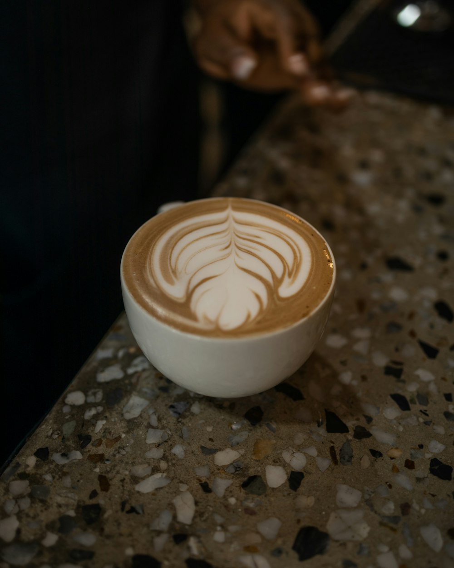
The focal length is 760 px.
I'm curious how wide the dark stone chip @ (310, 542) is. Tell me briefly. About 1.4 cm.
Width across the white ceramic cup, please. Tell me briefly. About 8.8 cm across.
Length of the cup rim (longest side)? Tell me briefly. Approximately 9.5 cm.
Depth to the dark stone chip @ (310, 542), please. Tell me briefly. The depth is 34.7 cm.
The white stone chip @ (347, 525): how long? Tell me briefly. I make the white stone chip @ (347, 525) about 2.0 cm.
